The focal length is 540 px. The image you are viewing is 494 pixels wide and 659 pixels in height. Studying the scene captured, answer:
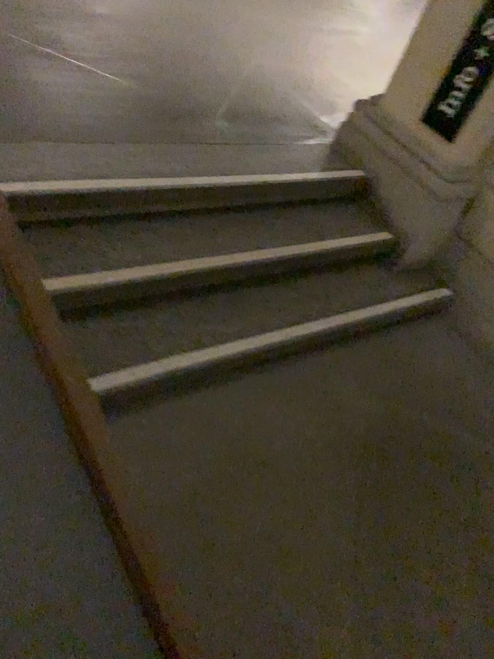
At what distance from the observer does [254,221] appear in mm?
2402

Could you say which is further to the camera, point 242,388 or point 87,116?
point 87,116

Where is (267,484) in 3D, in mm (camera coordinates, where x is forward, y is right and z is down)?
(1777, 70, 526)

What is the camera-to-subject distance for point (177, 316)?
2014 millimetres

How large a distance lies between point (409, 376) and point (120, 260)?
4.39 ft

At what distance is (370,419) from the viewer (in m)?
2.13

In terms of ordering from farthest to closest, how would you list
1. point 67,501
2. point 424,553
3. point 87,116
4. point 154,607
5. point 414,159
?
point 414,159, point 87,116, point 424,553, point 67,501, point 154,607

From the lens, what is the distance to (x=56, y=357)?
1366 mm

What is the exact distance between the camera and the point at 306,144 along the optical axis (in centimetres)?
281

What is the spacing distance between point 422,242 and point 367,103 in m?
0.79

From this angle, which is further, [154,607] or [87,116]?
[87,116]

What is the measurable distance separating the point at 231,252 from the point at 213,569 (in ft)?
3.81

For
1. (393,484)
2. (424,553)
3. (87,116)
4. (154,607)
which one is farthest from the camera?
(87,116)

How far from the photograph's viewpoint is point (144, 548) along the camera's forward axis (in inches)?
44.3

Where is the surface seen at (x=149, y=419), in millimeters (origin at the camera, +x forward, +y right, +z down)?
(1815, -323, 323)

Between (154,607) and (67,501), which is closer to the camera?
(154,607)

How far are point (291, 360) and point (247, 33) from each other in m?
2.82

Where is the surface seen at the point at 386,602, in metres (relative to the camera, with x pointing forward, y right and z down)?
(1.61, 0.41, 0.83)

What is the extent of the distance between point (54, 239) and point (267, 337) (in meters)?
0.84

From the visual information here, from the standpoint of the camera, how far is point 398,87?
266cm

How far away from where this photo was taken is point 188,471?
5.64 feet

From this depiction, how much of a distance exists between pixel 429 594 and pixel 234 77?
2.86 metres

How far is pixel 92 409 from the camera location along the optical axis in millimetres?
1277
